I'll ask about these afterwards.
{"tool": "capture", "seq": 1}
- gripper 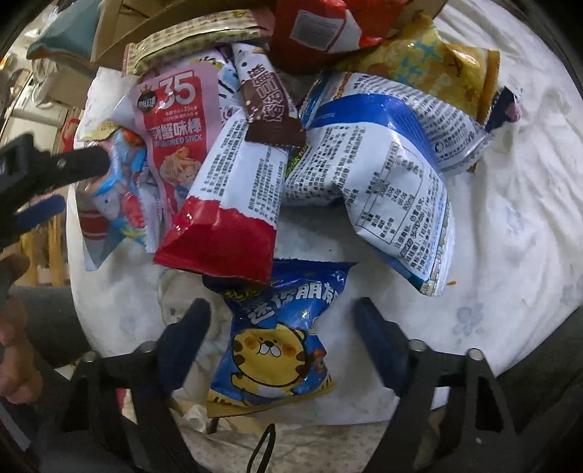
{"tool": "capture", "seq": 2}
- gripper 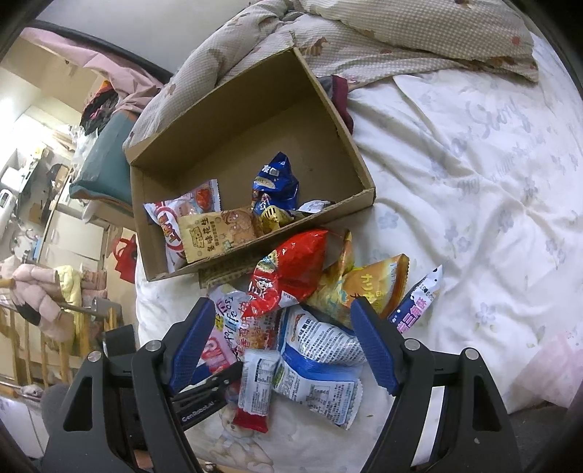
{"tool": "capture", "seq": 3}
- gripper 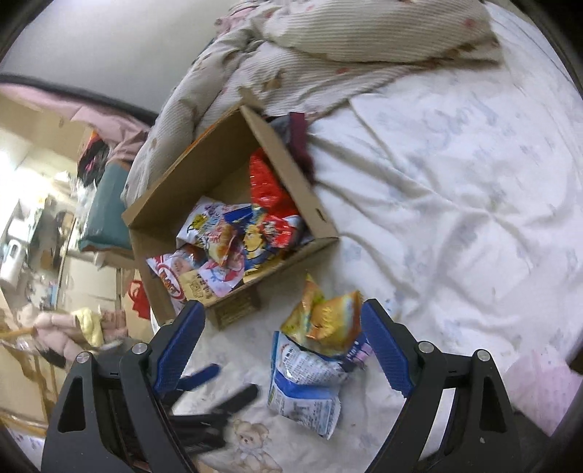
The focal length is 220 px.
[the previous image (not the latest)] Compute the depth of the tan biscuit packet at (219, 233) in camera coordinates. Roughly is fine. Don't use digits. twenty-seven centimetres
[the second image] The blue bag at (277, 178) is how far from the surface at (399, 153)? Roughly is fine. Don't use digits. fourteen centimetres
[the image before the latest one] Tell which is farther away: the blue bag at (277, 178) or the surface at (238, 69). the surface at (238, 69)
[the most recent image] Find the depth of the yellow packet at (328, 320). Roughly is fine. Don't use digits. nineteen centimetres
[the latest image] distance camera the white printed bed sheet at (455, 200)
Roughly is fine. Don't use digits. seventeen centimetres
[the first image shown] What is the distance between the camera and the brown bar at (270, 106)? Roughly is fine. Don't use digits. nine centimetres
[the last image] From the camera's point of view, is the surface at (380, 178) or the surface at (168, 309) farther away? the surface at (168, 309)
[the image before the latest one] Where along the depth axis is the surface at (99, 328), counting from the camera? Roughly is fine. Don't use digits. one hundred twenty centimetres
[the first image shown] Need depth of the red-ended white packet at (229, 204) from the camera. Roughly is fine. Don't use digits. eight centimetres
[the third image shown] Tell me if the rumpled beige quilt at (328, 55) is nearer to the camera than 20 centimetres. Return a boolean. false
